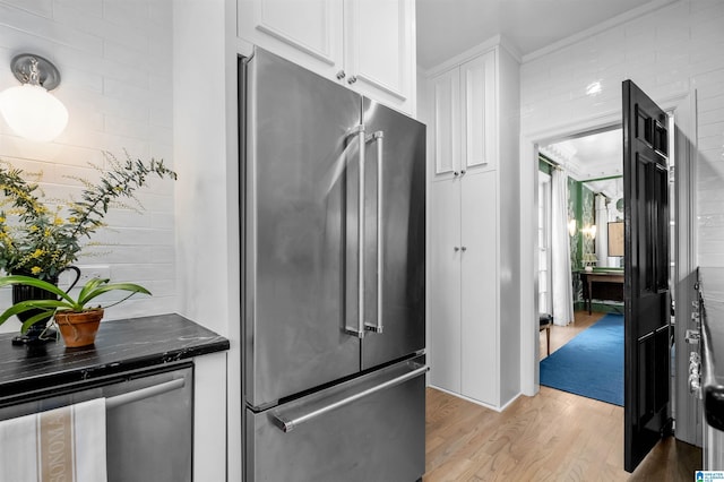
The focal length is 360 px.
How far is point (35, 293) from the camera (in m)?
1.176
